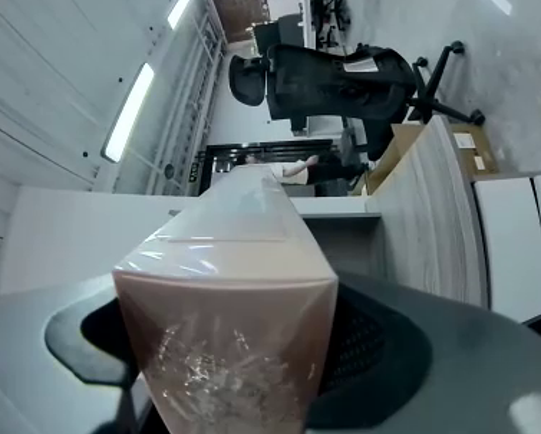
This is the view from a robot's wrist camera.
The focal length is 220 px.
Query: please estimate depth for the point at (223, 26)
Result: 3.68 meters
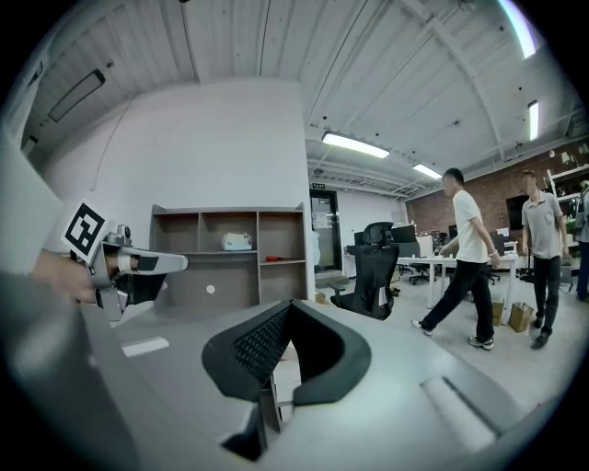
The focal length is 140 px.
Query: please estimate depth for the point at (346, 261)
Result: 3.77 meters
